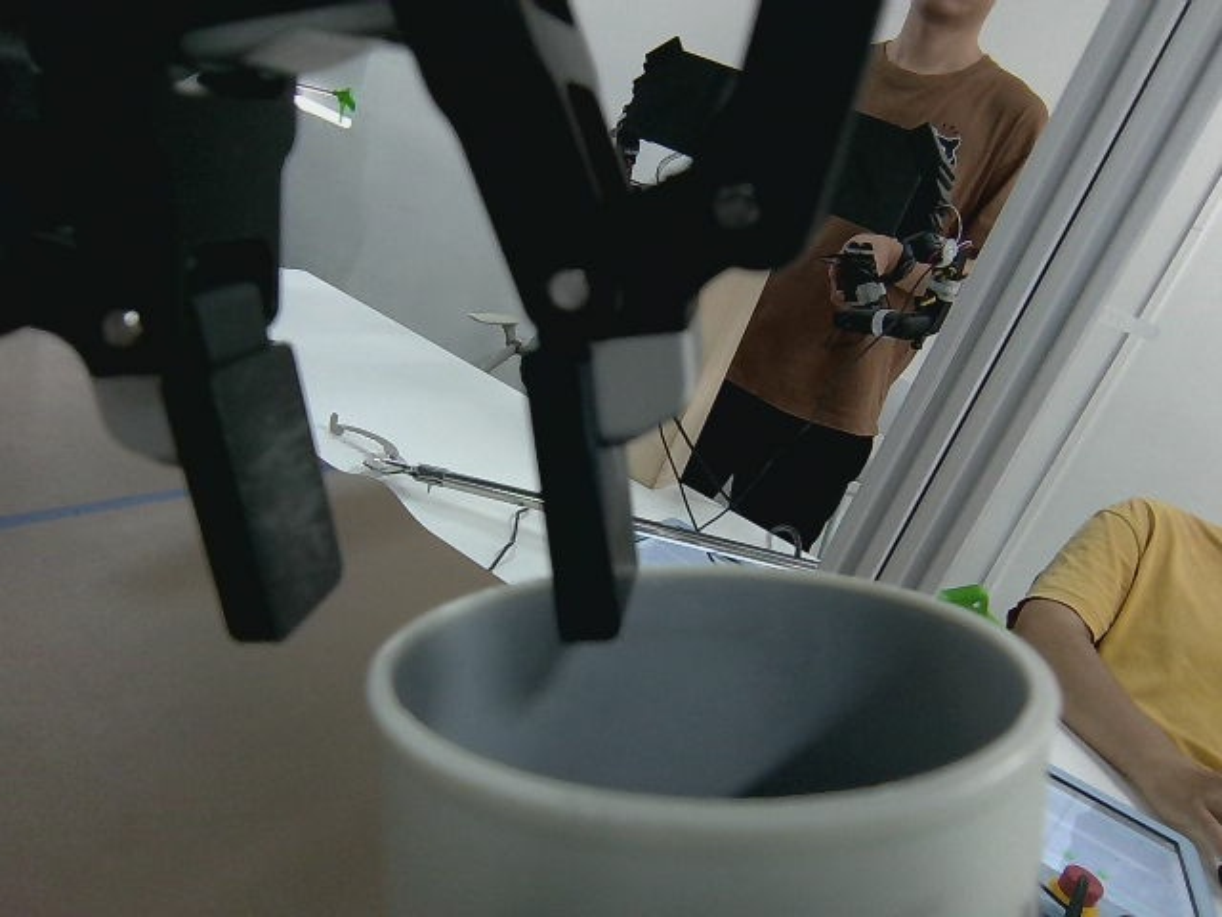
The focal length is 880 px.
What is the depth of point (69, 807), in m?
0.342
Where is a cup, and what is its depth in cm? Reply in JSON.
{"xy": [787, 744], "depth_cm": 15.0}
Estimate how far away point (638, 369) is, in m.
0.122
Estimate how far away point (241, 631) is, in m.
0.143
